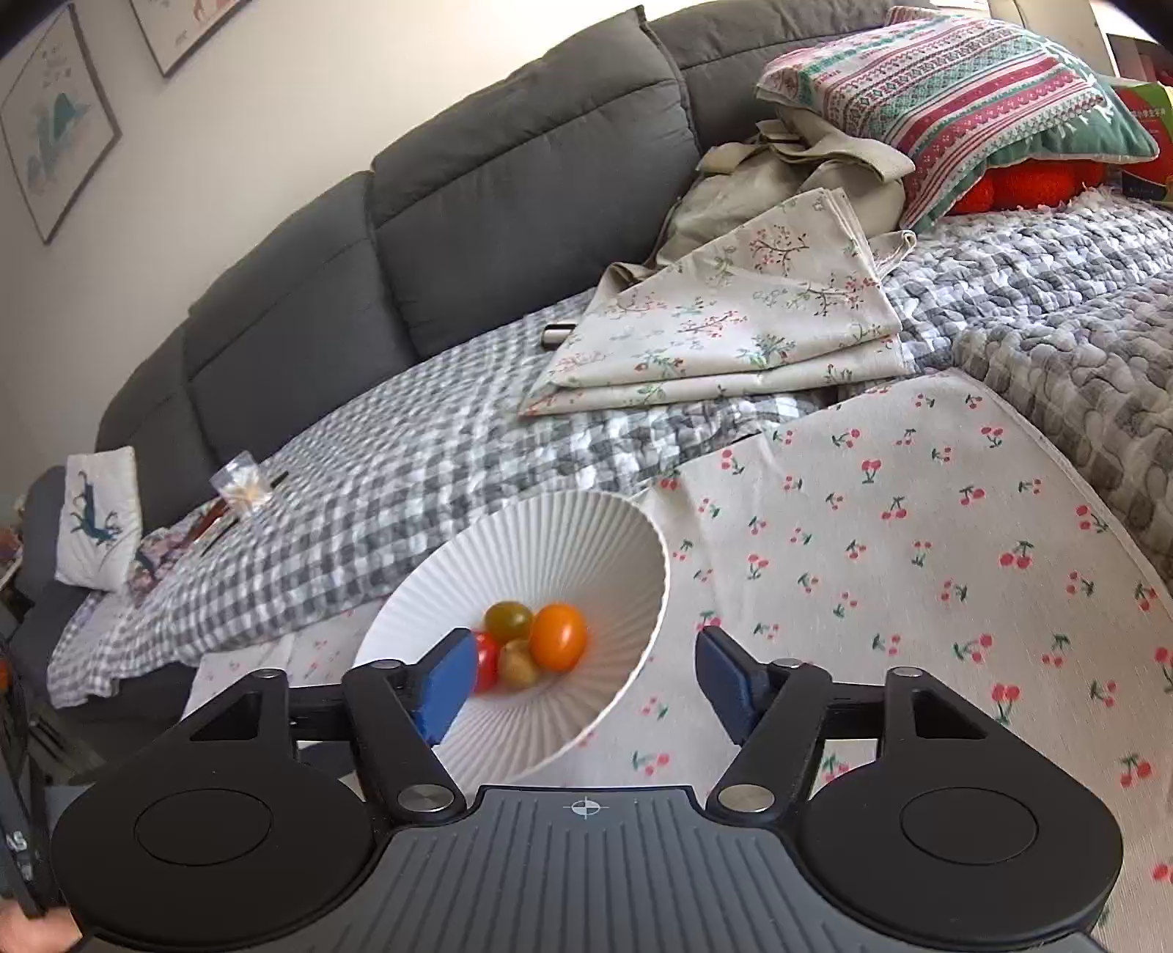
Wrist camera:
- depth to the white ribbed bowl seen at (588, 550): 0.337 m
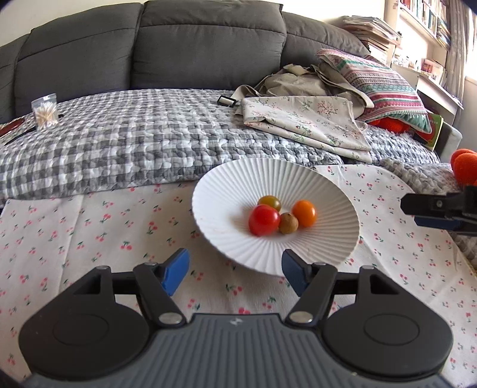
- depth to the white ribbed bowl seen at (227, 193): 0.304 m
